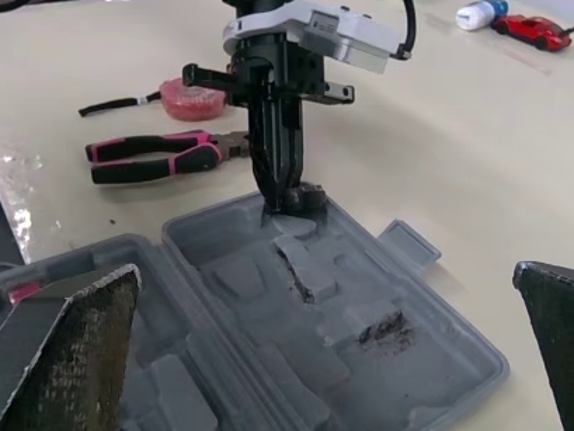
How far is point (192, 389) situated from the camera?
261mm

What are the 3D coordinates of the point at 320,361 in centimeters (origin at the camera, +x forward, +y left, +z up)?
(28.1, -1.7, -7.6)

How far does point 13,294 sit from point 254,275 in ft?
0.45

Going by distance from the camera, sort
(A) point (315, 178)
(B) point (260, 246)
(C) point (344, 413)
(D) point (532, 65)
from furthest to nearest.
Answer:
1. (D) point (532, 65)
2. (A) point (315, 178)
3. (B) point (260, 246)
4. (C) point (344, 413)

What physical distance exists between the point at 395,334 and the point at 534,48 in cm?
58.1

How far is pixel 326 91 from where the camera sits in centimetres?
37.3

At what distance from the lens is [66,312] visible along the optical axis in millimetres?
70

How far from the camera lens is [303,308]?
31.4 cm

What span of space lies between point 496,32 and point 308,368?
0.65 meters

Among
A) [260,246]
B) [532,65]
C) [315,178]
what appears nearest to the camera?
[260,246]

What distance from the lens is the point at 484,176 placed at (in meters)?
0.46

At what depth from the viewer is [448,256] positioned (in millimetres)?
376

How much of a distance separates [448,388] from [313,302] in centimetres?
8.8

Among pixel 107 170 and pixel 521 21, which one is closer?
pixel 107 170

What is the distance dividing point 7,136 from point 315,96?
265mm

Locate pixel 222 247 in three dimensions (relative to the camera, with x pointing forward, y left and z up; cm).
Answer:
(34.8, 4.2, -2.1)

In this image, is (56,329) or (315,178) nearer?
(56,329)

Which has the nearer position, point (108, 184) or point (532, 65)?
point (108, 184)

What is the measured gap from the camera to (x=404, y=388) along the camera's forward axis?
275mm

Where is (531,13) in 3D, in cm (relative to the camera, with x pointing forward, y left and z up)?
(85.4, -37.0, 30.7)

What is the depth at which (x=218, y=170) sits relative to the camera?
436mm

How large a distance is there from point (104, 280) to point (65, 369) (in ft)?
0.07

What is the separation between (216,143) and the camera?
1.470ft
